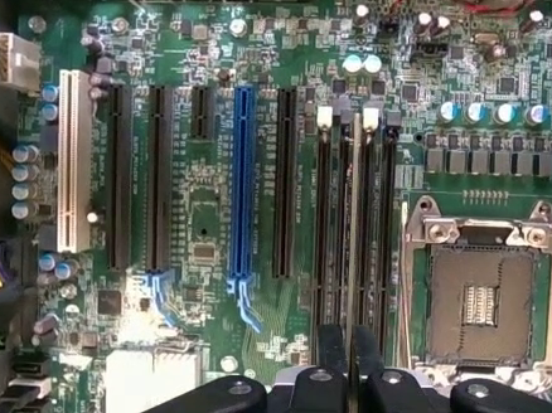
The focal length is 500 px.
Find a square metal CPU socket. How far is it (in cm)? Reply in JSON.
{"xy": [480, 304], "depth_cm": 23.7}
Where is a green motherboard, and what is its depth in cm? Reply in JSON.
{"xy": [319, 73], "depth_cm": 23.6}
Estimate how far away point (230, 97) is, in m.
0.238
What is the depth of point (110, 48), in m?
0.239
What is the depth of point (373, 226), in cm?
23.6
